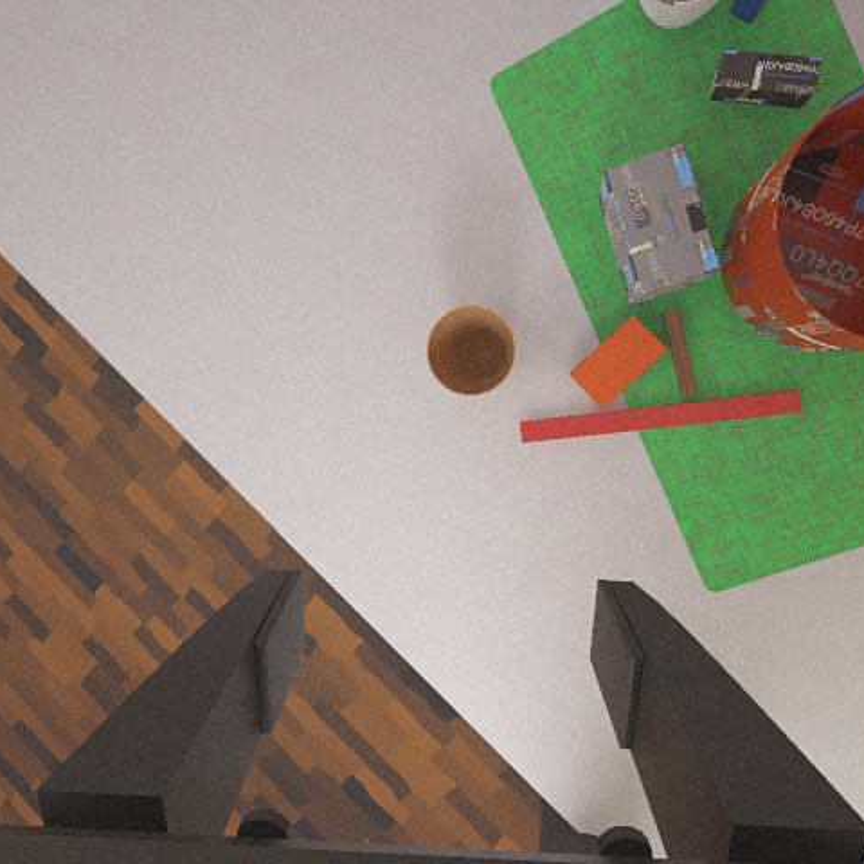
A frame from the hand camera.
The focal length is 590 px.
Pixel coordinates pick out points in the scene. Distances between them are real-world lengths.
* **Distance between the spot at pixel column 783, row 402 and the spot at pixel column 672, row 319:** 106 mm
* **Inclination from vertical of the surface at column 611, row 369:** 90°
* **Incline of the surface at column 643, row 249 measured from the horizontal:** 0°
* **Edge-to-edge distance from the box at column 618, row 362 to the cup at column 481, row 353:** 50 mm
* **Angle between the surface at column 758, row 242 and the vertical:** 0°
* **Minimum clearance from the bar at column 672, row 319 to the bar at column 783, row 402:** 5 mm
